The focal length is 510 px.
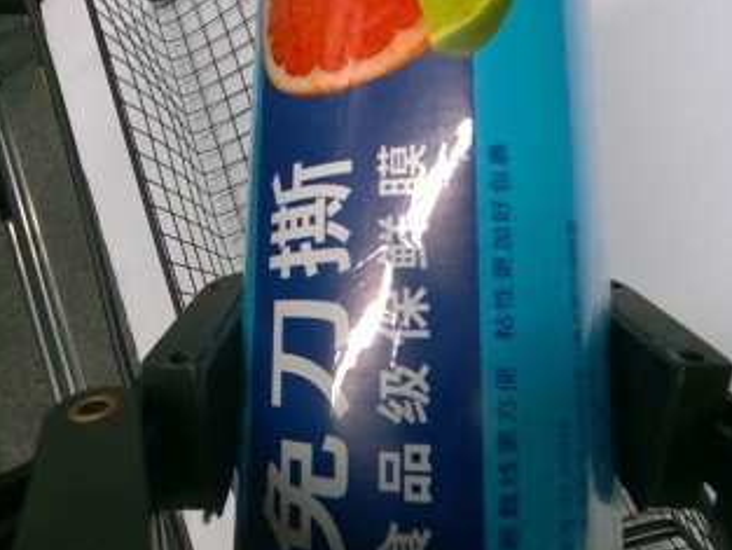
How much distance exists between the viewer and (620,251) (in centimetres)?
23.0

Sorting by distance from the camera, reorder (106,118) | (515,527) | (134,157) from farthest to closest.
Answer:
(106,118) > (134,157) > (515,527)

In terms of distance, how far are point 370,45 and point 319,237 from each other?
2.8 cm

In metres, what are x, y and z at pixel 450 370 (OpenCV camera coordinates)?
(0.010, 0.012, 0.063)

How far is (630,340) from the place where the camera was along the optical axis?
0.078 m

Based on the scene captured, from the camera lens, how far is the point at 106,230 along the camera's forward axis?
12.21 inches

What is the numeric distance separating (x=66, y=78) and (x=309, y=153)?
0.336 meters

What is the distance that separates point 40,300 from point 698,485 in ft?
4.321

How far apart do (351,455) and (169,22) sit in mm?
325

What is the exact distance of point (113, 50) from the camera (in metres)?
0.285

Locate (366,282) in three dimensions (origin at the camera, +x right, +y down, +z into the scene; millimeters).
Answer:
(0, 1, 67)

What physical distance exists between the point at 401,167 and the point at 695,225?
0.684 ft

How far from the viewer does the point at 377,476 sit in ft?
0.207

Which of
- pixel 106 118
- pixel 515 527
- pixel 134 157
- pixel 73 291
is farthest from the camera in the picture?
pixel 73 291

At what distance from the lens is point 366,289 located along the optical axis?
0.220 feet

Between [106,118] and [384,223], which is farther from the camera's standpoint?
[106,118]

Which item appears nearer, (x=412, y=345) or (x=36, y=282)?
(x=412, y=345)

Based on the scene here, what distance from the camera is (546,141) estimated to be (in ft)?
0.220

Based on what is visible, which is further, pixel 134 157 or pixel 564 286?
pixel 134 157

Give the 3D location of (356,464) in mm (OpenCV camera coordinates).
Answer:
(-1, 24, 64)

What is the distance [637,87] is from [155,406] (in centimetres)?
24.9

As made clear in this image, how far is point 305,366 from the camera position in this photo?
6.9 centimetres

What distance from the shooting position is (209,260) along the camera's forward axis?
0.917 ft
